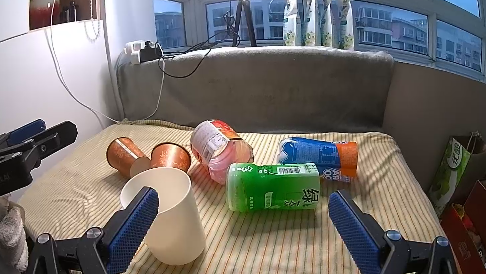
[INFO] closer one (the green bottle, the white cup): white cup
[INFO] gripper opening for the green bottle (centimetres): 6
